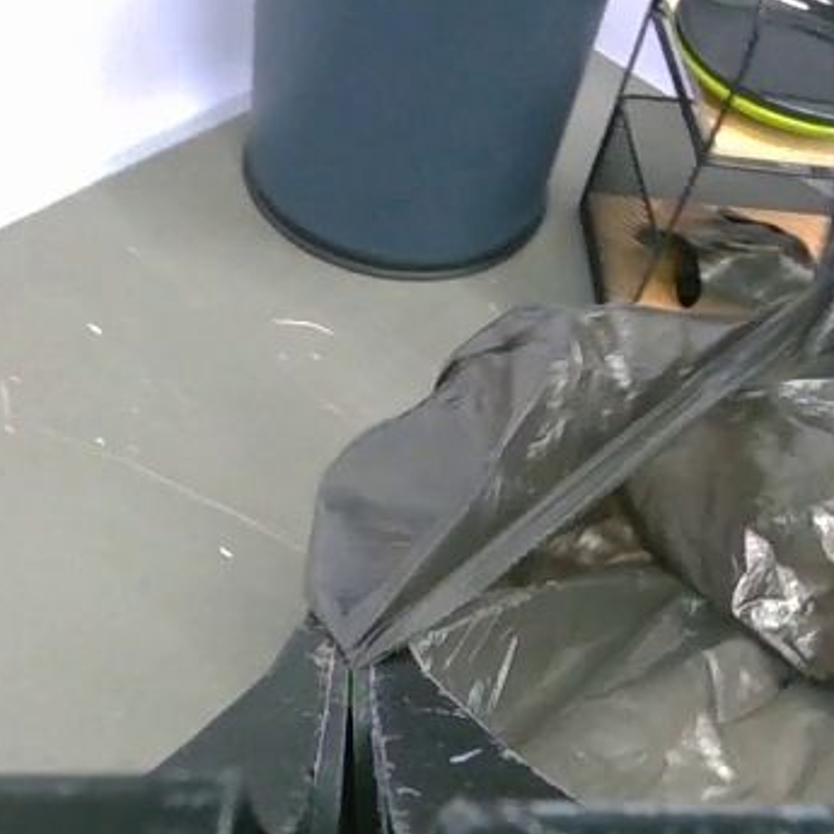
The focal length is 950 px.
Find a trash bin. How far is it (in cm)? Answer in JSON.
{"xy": [421, 47], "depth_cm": 52.8}
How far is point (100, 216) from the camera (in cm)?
66.9
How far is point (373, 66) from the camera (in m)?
0.545
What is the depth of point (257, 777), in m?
0.080
